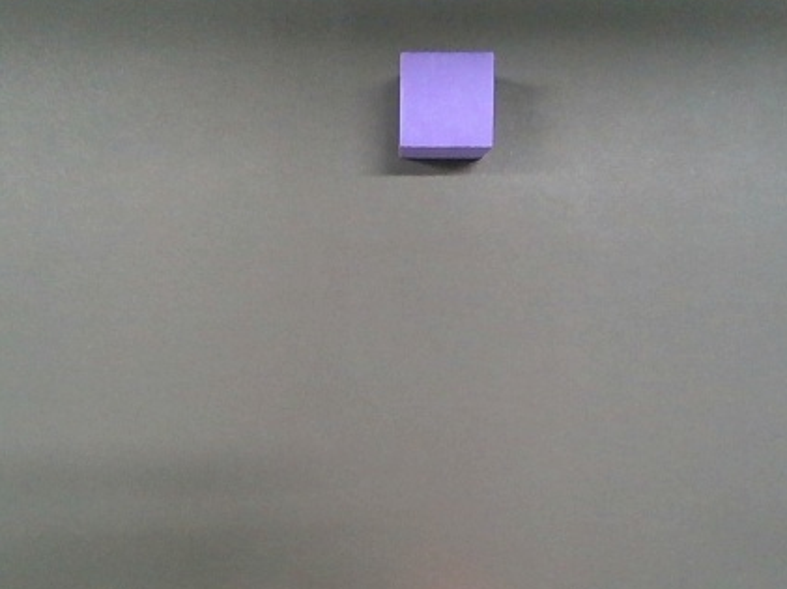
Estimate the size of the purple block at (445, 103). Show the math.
True span ≈ 6.6 cm
Edges: (445, 53), (445, 158)
Span in pixels = 158 - 53 = 105 px
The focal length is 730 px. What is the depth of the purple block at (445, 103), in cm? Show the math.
Distance = focal length · true span / span in pixels = 730 · 6.6 / 105 = 45.9 cm
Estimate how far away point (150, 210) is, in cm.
53.8
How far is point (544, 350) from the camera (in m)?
0.551
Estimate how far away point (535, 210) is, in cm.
53.5
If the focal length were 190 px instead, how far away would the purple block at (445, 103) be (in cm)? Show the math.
Distance = focal length · true span / span in pixels = 190 · 6.6 / 105 = 11.9 cm
